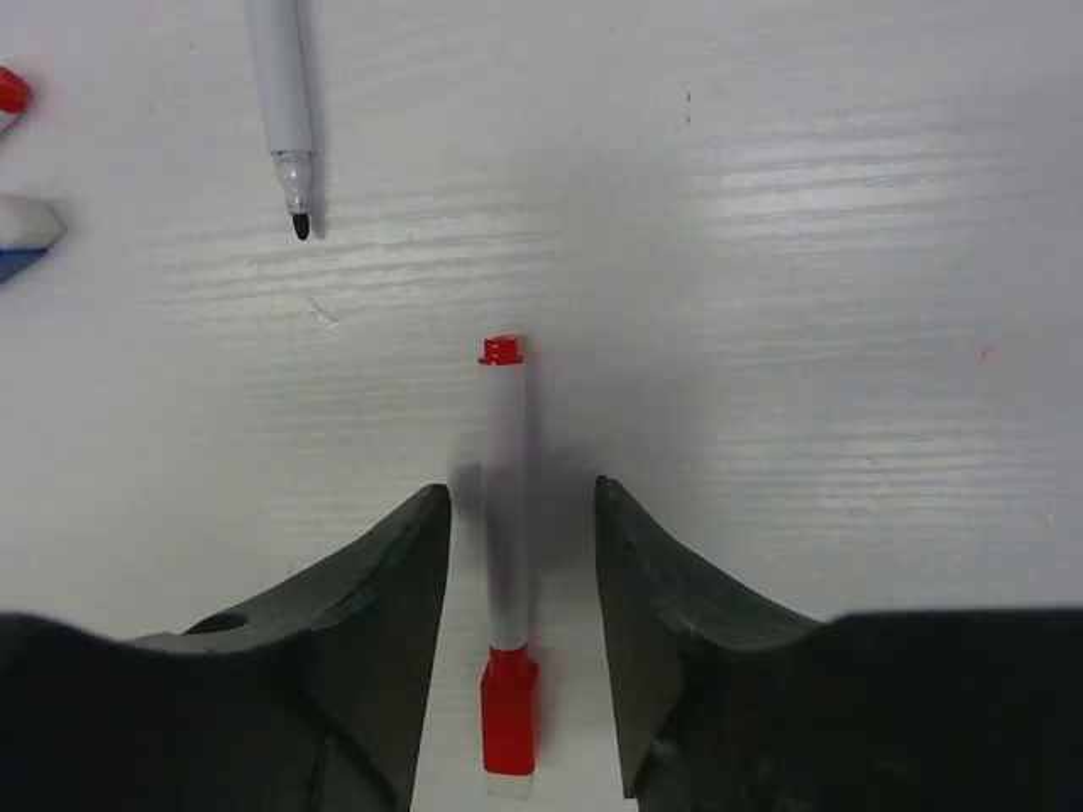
Determine the physical width of the stubby red plastic cap. Measure in cm. Leave out the unit. -> 1.3
Please report the distance between the lens and the stubby red plastic cap. Measure in cm. Leave out the unit. -> 15.7
Please tell me the depth of the slim white plastic pen barrel as seen from the camera. Measure in cm. Leave out the unit. -> 15.0
